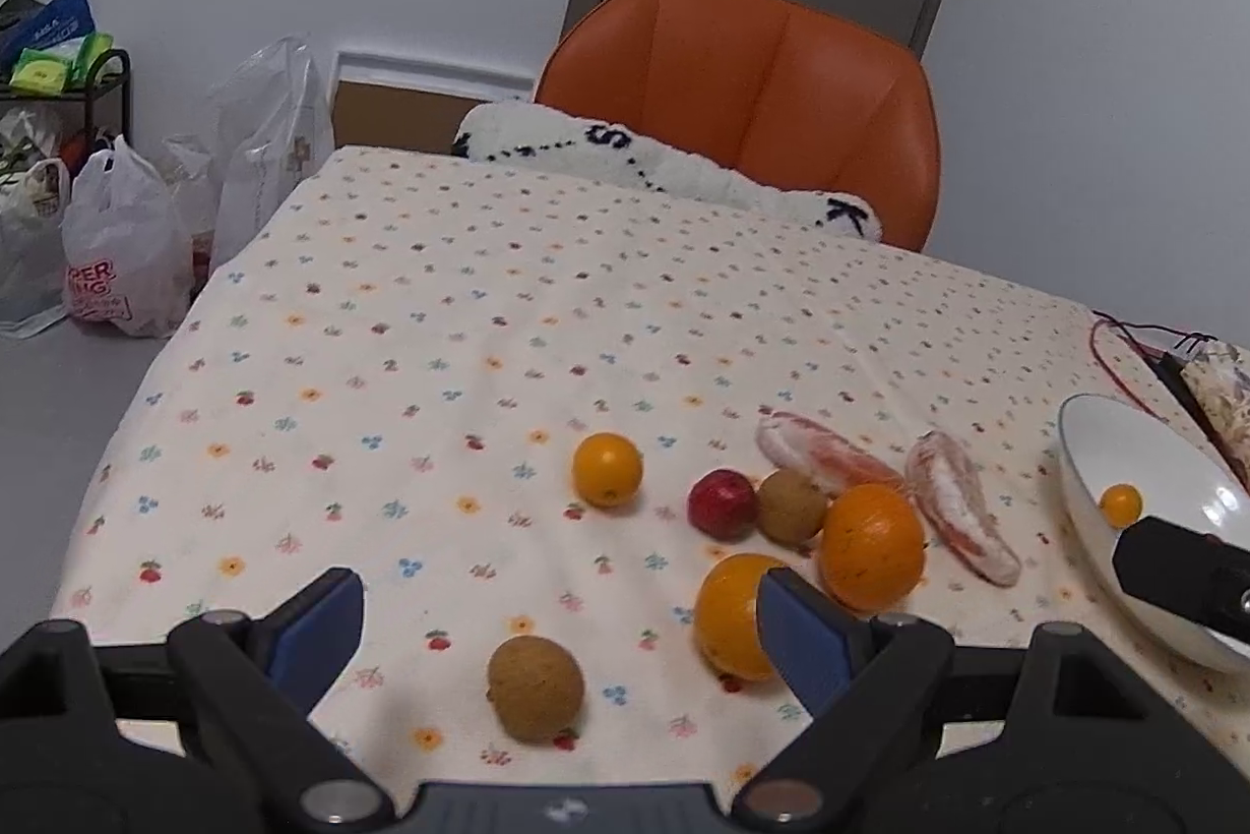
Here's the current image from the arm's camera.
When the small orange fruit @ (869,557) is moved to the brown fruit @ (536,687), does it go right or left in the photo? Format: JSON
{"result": "left"}

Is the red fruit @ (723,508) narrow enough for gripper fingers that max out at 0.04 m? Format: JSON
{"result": true}

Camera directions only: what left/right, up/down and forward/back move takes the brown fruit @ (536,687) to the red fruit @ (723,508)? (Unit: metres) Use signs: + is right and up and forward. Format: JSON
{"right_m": 0.063, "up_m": 0.035, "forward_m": 0.078}

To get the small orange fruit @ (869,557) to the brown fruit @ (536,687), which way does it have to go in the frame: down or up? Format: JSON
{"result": "down"}

